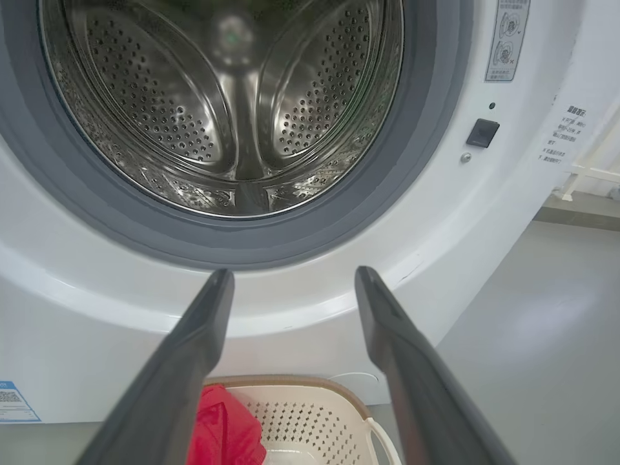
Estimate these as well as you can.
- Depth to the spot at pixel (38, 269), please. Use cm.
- 24.8 cm
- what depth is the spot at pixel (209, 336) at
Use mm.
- 84 mm
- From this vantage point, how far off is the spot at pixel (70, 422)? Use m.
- 0.397 m
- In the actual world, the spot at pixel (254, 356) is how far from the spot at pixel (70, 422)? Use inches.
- 11.1 in
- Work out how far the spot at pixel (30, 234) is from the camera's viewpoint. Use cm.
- 23.2 cm
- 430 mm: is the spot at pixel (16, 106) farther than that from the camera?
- no
